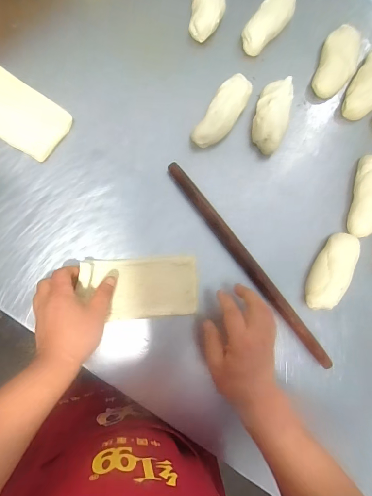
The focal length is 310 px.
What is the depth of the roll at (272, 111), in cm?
50.0
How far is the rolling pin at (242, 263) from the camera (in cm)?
48.2
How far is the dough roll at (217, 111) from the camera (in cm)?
49.9
